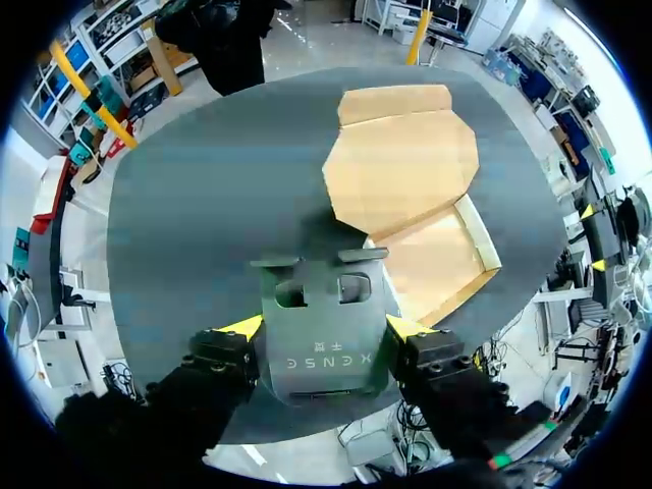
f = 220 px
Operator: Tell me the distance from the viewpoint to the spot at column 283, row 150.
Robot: 34.5 cm
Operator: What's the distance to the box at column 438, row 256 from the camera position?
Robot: 30.5 cm
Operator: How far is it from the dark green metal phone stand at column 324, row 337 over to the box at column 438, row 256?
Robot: 28.0 cm
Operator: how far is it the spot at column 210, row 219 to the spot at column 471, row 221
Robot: 43.0 cm
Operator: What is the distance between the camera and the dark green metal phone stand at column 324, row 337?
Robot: 8.7 cm
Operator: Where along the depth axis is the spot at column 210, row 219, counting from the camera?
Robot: 31.0 cm
